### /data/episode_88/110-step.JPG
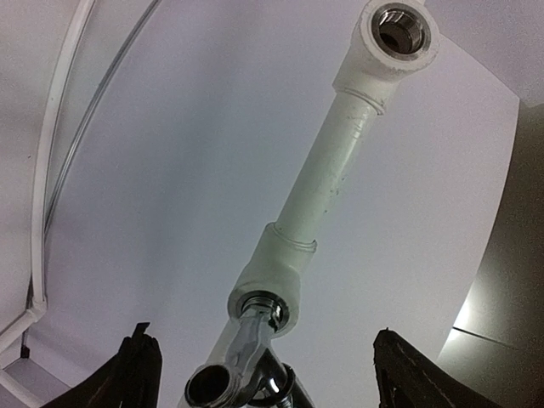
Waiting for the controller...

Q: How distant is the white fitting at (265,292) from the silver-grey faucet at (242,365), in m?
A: That's roughly 0.055 m.
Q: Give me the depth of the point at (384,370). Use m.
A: 0.084 m or so.
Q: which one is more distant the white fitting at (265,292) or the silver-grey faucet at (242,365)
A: That would be the white fitting.
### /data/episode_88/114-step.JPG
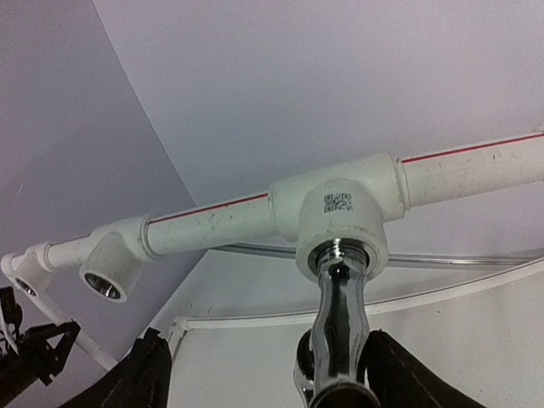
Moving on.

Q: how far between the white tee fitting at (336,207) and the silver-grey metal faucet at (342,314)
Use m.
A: Around 0.046 m.
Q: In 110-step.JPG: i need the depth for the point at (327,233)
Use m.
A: The depth is 0.540 m.
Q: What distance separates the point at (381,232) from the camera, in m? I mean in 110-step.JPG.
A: It's 0.547 m away.
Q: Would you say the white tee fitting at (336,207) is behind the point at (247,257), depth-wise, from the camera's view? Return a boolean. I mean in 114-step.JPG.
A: false
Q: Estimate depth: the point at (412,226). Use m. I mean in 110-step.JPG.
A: Looks like 0.551 m.
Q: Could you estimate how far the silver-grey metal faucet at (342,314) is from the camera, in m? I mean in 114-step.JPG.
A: Its depth is about 0.086 m.
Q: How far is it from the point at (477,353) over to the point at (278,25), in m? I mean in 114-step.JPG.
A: Around 0.614 m, point to point.
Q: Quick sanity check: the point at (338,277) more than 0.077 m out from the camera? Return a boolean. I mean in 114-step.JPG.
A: true
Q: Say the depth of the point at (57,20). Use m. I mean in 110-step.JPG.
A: Roughly 0.279 m.
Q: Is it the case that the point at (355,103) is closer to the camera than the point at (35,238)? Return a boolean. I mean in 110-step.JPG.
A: true
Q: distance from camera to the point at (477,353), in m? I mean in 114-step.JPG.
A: The depth is 0.333 m.
